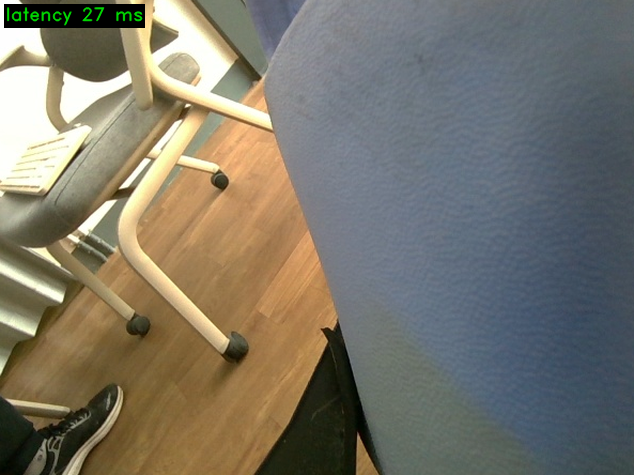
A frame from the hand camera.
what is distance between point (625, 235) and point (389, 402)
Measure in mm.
It's about 45 mm.
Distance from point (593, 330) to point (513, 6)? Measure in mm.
It's about 52 mm.
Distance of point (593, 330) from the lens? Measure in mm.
It's 63 mm away.
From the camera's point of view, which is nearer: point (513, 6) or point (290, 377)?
Closer: point (513, 6)
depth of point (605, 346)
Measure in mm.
Around 63 mm.
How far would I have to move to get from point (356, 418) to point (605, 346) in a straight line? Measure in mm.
My estimate is 40 mm.
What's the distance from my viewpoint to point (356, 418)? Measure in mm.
Roughly 70 mm from the viewpoint.
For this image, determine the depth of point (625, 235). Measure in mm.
The depth is 63 mm.
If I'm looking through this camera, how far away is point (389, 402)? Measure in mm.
Roughly 71 mm from the viewpoint.
